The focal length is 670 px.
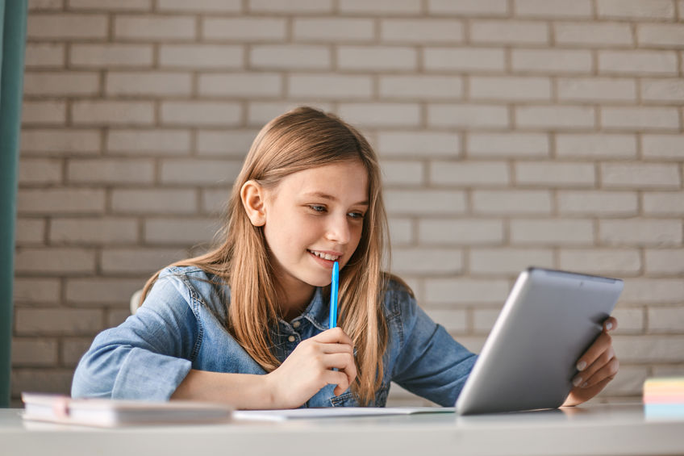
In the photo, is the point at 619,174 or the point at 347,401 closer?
the point at 347,401

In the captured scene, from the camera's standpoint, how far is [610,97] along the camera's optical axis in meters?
2.20

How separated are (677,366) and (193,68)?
182 centimetres

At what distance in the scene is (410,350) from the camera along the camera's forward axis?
1.56 metres

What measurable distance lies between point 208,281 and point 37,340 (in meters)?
0.93

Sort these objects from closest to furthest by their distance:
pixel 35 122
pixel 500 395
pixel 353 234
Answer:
pixel 500 395 → pixel 353 234 → pixel 35 122

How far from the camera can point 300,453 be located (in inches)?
20.9

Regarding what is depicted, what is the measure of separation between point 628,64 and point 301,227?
145 cm

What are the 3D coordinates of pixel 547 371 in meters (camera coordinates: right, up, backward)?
(0.29, -0.20, -0.95)

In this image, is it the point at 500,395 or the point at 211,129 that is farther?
the point at 211,129

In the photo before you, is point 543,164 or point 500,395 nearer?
point 500,395

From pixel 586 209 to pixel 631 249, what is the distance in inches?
7.7

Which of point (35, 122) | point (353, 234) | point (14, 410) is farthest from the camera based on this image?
point (35, 122)

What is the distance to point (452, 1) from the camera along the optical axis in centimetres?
218

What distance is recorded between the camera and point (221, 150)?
2.10m

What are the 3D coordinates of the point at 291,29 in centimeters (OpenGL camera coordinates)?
(-16, 64, -213)

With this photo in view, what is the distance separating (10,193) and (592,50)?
1817 mm

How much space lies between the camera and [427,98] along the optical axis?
215 cm

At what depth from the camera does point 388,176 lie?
2.12m

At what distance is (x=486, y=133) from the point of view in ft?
7.07

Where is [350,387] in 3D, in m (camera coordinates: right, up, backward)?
(0.02, -0.34, -1.40)

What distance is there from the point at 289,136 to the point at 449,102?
874mm

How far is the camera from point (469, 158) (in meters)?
2.14
